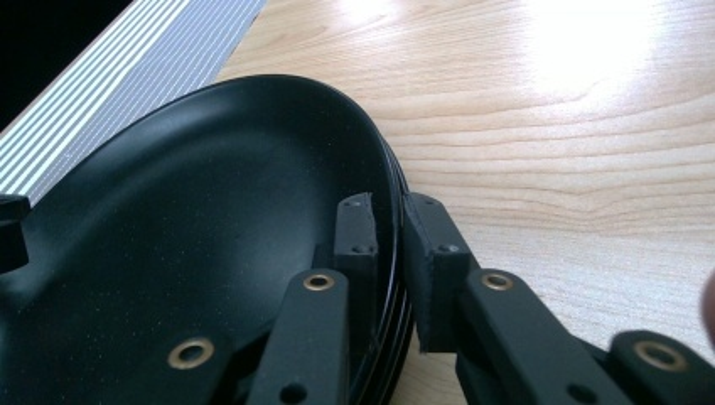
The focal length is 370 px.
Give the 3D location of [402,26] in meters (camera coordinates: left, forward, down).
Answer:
(-0.032, 0.256, -0.125)

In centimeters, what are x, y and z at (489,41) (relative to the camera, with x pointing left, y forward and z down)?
(-8.0, 21.7, -9.6)

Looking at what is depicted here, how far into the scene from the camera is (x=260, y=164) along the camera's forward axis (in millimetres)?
185

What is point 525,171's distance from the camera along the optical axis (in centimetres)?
16.3

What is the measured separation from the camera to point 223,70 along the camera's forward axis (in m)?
0.32

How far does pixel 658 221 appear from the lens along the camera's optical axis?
5.22 inches

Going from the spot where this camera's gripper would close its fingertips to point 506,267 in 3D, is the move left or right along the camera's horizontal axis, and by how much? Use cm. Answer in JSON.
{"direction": "right", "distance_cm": 5.0}

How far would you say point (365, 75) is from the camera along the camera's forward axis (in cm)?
24.0

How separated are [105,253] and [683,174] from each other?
0.868 ft

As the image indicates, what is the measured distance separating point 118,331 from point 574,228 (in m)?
0.20

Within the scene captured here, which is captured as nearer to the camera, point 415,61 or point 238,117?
point 238,117

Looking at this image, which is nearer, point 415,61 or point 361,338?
point 361,338

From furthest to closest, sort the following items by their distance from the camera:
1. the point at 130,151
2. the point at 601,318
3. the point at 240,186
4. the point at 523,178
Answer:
the point at 130,151 > the point at 240,186 > the point at 523,178 > the point at 601,318

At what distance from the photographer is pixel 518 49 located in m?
0.20

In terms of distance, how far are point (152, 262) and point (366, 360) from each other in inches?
5.60

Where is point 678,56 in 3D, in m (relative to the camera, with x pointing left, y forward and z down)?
(-0.148, 0.167, -0.068)

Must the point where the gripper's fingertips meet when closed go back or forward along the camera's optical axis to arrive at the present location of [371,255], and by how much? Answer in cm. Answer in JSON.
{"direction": "back", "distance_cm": 3.5}

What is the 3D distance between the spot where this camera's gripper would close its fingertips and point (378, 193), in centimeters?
1.2

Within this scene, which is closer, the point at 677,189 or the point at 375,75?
the point at 677,189

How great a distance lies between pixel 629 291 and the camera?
12.4 centimetres

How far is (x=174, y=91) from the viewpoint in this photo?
33.0 cm

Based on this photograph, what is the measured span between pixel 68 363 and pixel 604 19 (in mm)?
313

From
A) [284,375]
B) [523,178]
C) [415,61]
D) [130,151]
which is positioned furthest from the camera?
[415,61]

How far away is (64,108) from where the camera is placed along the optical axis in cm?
41.1

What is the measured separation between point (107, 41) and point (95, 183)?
408 millimetres

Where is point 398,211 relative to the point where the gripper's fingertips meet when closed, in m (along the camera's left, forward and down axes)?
(-0.003, -0.012, -0.006)

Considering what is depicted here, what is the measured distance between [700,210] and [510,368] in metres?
0.13
